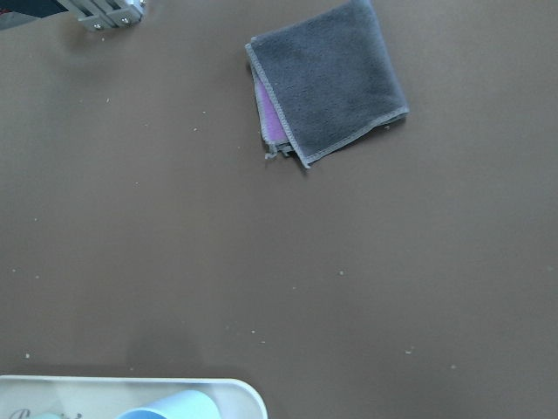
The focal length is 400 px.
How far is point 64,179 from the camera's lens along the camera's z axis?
0.434 m

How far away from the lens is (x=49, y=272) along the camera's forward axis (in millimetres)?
423

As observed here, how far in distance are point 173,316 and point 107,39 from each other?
30.9cm

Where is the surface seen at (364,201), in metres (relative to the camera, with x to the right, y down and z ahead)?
(0.075, -0.006, 0.359)

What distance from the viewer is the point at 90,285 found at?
1.345 ft

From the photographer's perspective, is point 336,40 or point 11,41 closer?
point 336,40

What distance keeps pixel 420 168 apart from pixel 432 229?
53mm

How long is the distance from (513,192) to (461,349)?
13.6 cm

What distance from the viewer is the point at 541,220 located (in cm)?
32.5

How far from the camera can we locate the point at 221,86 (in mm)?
406

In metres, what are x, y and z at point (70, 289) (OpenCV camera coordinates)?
(-0.216, 0.083, 0.415)

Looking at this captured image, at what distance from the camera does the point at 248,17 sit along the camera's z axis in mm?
409

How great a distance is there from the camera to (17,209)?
442 mm

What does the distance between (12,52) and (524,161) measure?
1.823 feet

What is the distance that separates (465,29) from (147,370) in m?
0.429

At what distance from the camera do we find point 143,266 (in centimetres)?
39.9

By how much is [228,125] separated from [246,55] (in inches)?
2.88

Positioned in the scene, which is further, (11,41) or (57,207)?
(11,41)

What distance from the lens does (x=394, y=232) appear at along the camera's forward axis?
350 millimetres

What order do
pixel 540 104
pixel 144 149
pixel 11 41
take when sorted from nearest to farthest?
1. pixel 540 104
2. pixel 144 149
3. pixel 11 41

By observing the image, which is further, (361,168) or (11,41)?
(11,41)

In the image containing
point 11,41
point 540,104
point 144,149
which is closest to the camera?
point 540,104

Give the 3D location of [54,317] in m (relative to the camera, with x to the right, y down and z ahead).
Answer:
(-0.232, 0.112, 0.415)
